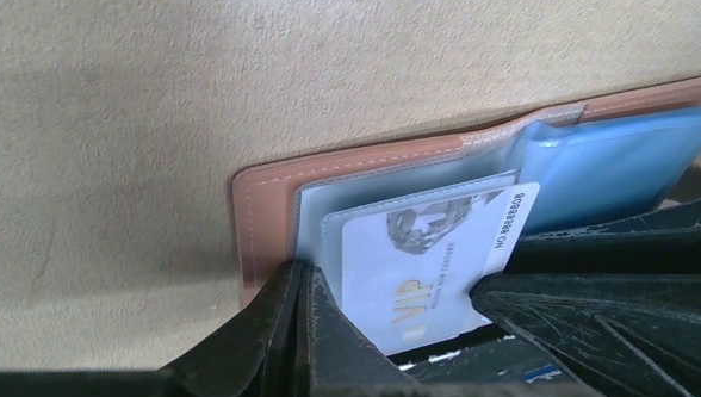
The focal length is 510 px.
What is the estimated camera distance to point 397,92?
0.118m

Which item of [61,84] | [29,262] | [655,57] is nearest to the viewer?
[61,84]

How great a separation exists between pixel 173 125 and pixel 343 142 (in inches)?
1.59

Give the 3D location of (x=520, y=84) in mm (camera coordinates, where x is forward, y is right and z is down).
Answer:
(133, 44, -30)

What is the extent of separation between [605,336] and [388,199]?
0.085 m

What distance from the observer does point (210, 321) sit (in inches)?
6.11

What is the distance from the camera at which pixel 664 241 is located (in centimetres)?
16.0

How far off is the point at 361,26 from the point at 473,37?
1.14 inches

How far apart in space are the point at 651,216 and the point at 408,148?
9.4 cm

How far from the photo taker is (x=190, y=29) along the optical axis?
88mm

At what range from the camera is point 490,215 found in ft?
0.480

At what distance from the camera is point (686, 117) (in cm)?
16.3

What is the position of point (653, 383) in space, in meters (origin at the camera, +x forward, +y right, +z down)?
(0.164, 0.095, 0.058)

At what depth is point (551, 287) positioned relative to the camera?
156 millimetres

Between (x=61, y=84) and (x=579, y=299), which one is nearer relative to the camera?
(x=61, y=84)

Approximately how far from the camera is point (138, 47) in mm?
87

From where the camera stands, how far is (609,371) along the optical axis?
169 millimetres

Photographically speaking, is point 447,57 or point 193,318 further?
point 193,318

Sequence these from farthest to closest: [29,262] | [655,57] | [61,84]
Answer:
[655,57] → [29,262] → [61,84]

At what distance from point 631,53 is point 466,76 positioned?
2.11 inches

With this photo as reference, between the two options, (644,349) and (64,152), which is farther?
(644,349)

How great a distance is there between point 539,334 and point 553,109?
72mm

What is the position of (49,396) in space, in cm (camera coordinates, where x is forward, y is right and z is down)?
(3.1, -1.9, 1.2)
